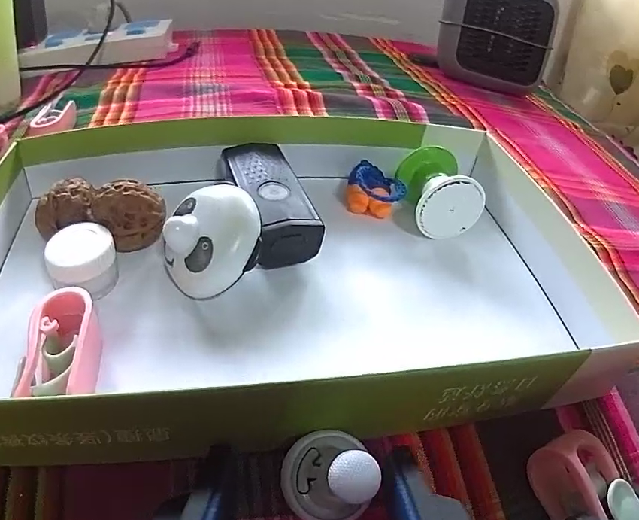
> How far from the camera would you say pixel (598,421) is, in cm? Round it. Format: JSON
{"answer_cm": 15}
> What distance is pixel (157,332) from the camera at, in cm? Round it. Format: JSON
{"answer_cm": 15}
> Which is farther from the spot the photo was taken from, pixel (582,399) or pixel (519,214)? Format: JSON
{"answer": "pixel (519,214)"}
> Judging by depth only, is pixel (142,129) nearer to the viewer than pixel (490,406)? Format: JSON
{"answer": false}
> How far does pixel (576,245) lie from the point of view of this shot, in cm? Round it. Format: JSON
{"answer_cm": 17}
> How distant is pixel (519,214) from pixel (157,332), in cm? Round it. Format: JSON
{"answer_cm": 17}
